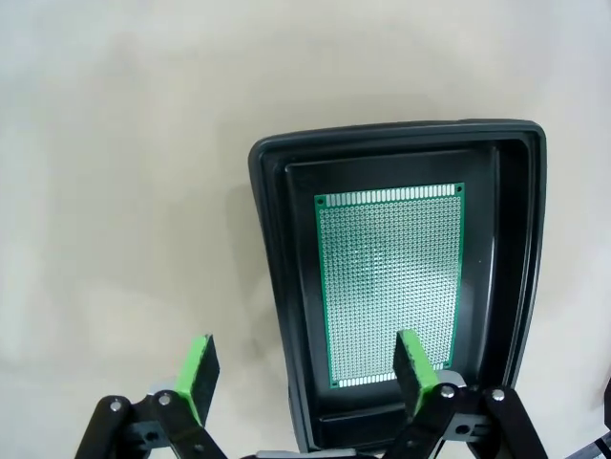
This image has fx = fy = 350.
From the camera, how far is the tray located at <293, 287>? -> 0.160 metres, roughly.
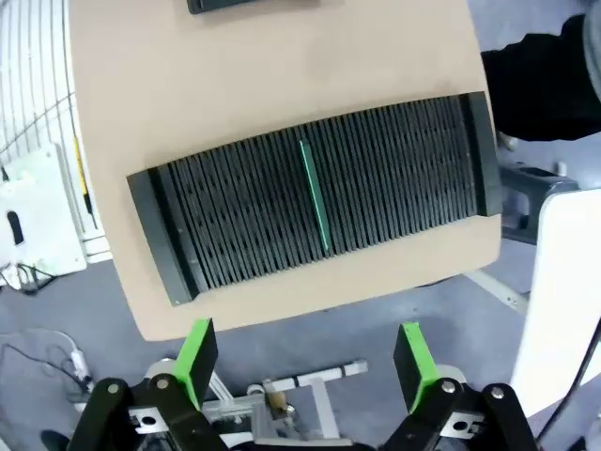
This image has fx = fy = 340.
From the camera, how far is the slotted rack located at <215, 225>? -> 0.414 metres, roughly.
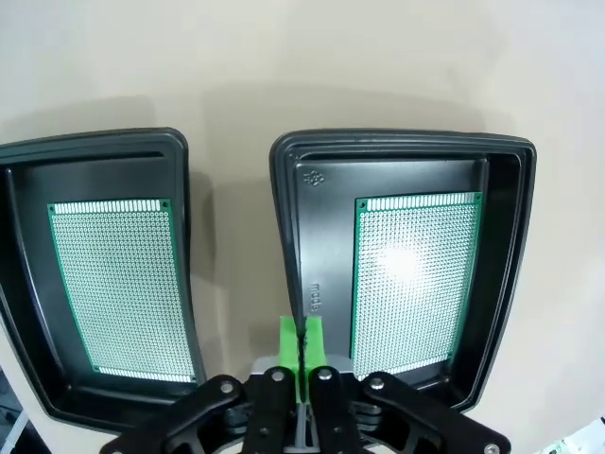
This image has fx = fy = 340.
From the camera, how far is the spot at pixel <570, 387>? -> 0.275 metres, roughly.
